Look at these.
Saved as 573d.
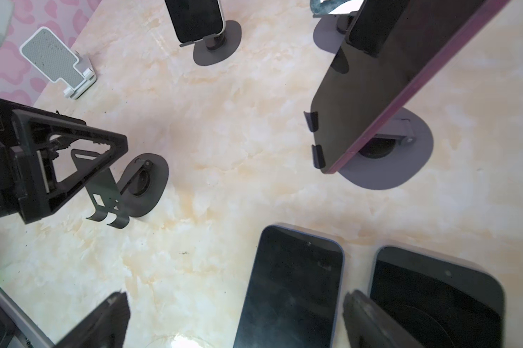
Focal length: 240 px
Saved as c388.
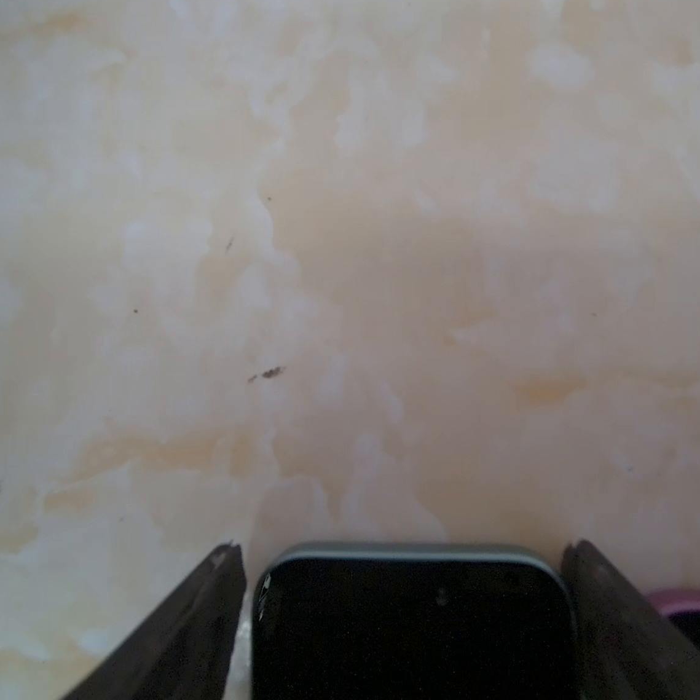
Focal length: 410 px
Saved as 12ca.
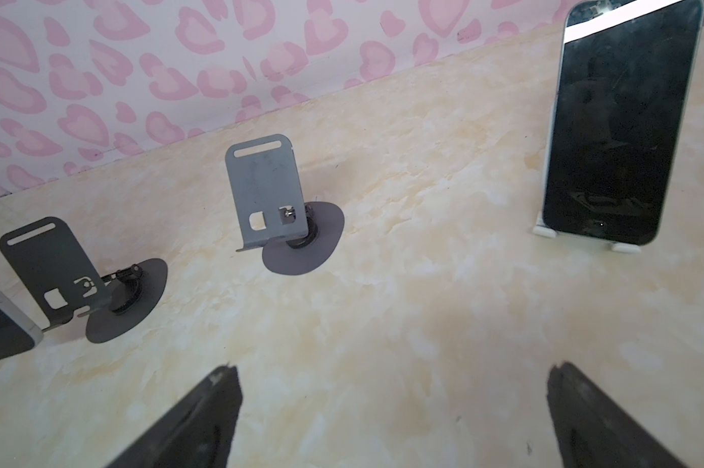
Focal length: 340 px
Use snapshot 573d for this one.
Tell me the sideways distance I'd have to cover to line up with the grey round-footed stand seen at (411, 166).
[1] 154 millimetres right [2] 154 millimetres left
[1] 154 millimetres right
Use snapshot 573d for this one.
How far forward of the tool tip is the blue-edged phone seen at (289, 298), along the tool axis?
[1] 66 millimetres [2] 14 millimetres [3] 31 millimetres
[1] 66 millimetres
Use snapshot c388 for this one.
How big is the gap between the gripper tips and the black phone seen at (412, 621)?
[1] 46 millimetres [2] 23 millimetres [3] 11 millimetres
[3] 11 millimetres
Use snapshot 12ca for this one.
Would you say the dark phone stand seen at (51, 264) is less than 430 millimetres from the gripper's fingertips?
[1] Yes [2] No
[1] Yes
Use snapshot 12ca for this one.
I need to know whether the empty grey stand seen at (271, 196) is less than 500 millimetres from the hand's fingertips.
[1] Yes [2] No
[1] Yes
